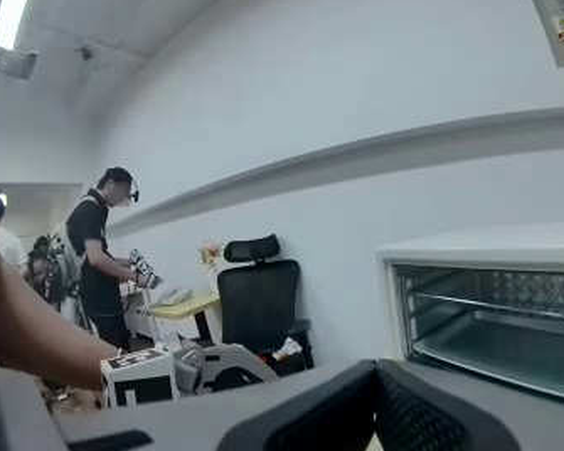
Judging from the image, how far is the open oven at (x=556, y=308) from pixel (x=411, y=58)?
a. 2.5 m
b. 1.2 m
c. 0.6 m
b
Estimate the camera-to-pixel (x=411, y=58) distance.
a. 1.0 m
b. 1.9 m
a
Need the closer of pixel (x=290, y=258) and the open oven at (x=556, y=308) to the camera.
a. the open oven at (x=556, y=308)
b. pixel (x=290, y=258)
a
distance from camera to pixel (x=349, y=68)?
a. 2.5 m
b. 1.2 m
b
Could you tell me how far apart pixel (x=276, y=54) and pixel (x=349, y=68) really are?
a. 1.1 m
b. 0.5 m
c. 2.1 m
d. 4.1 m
b
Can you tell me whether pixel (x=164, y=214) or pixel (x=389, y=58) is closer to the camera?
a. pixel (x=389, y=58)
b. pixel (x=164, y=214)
a
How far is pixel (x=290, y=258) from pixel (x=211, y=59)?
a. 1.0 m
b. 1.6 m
b
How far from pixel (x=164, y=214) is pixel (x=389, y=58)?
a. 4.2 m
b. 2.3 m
b
